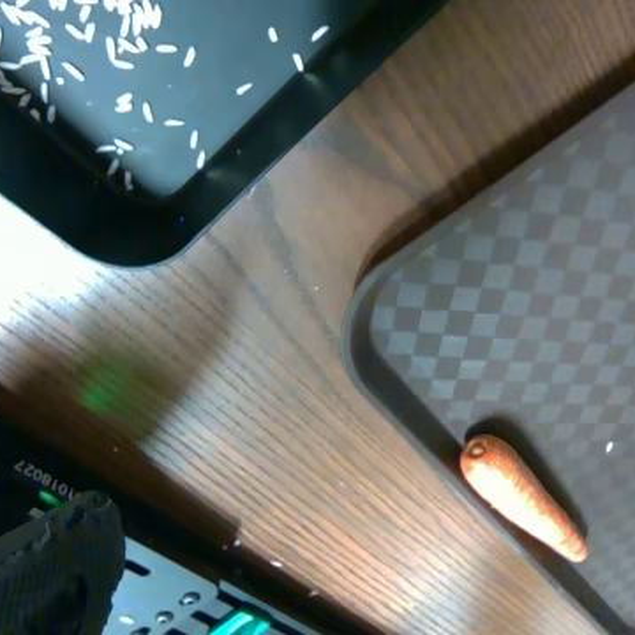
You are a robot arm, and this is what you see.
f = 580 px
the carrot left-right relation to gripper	right
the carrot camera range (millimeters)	287
